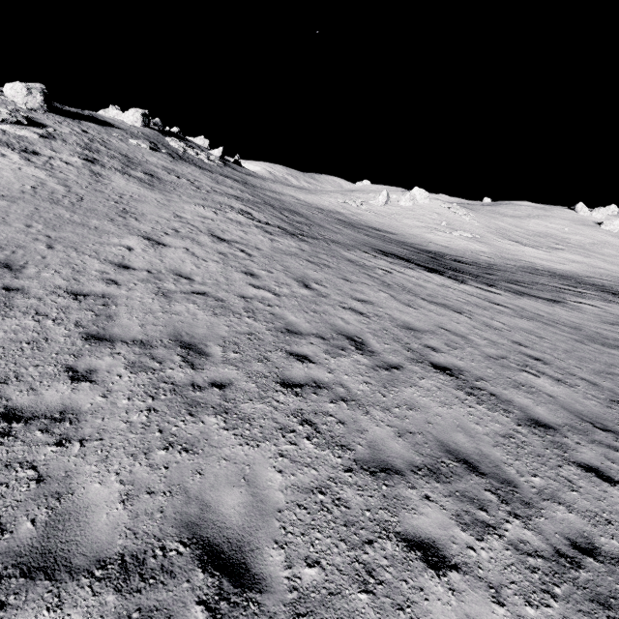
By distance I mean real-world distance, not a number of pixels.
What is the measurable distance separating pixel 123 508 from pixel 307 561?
7.05 feet

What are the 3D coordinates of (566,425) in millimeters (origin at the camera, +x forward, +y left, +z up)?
(6672, -5536, -2492)

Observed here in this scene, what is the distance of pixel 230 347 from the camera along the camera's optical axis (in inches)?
269

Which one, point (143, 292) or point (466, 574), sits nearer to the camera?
point (466, 574)

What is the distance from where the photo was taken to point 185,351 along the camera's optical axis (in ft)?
20.9

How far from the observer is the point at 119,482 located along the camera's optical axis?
12.3ft

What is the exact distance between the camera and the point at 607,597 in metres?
3.64

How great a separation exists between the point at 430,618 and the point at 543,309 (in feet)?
56.3

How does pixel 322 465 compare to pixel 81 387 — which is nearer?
pixel 322 465

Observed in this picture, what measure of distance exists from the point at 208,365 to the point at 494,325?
35.6 ft

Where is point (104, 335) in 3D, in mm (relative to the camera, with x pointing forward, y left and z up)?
(6348, 4195, -526)

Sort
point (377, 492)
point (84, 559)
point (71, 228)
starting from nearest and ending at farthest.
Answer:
point (84, 559) → point (377, 492) → point (71, 228)

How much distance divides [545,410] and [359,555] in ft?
19.5

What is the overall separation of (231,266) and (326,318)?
4541mm

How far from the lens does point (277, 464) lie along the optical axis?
4.40 metres

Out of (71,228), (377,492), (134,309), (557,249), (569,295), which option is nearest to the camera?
(377,492)

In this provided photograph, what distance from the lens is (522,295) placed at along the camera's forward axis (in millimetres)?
18625

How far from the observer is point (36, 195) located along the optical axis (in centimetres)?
1387

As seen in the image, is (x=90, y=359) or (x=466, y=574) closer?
(x=466, y=574)

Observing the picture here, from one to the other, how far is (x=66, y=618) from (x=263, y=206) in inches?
1049

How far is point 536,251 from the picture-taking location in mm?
42469

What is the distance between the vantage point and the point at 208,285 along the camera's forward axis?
9602 millimetres

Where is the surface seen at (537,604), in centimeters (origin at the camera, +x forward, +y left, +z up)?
(344, -253, -327)
